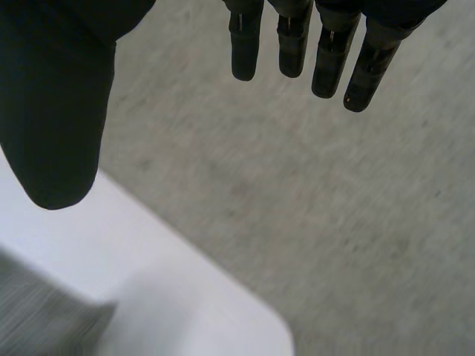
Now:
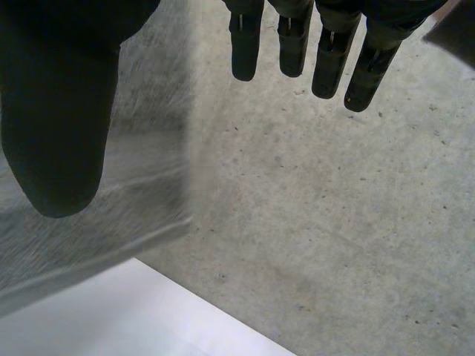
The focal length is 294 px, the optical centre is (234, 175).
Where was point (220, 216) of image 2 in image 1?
[155, 87]
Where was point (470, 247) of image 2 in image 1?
[436, 175]
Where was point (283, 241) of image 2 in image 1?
[226, 131]
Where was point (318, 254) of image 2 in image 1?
[265, 154]
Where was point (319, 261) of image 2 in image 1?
[264, 163]
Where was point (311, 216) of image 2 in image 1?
[267, 106]
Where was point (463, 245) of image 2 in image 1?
[430, 172]
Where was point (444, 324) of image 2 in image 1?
[382, 254]
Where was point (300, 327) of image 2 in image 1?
[225, 235]
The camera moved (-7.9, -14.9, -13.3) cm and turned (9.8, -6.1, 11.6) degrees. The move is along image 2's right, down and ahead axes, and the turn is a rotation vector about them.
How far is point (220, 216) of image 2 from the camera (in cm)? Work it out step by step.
Match in image 1: (155, 87)
Lens distortion: small
Without the rotation = (155, 87) rotated by (-9.8, 6.1, -11.6) degrees = (179, 154)
Disparity in y = 154 - 216 = -62 px
Pixels from centre = 154 - 175 = -21 px
Depth = (focal length · move down - pixels from centre · move ahead) / disparity = (294 · (-14.9) - (-21) · (-13.3)) / (-62) = (-4380.6 - 279.3) / (-62) = -4659.9 / (-62) = 75.2 cm
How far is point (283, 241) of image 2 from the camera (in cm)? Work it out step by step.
Match in image 1: (226, 131)
Lens distortion: small
Without the rotation = (226, 131) rotated by (-9.8, 6.1, -11.6) degrees = (254, 181)
Disparity in y = 181 - 241 = -60 px
Pixels from centre = 181 - 175 = 6 px
Depth = (focal length · move down - pixels from centre · move ahead) / disparity = (294 · (-14.9) - 6 · (-13.3)) / (-60) = (-4380.6 - (-79.8)) / (-60) = -4300.8 / (-60) = 71.7 cm
